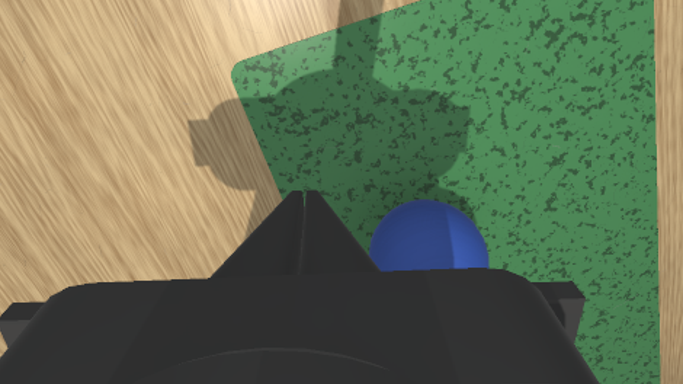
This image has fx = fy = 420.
To get the tool pointing straight at the ball, which way do I go and by how much? No need to be exact.

The horizontal and vertical correction to target the ball is 2 inches right and 2 inches down.

Please report the left/right offset of point [502, 172] from the gripper. No need to be exact.

The side offset from the fingertips to point [502, 172] works out to 5 inches right.

the move, not forward, that aims the claw at point [64, 3]? No need to be exact.

To point right at point [64, 3], I need to shift 5 inches left and 2 inches up.

In 3D, how far are the fingertips from point [358, 38]? No need to be exact.

The gap from the gripper tips to point [358, 38] is around 4 inches.

Would the gripper still be short of the ball after advancing 1 inch in the direction it points? Write 1 for yes and 0 for no.

1

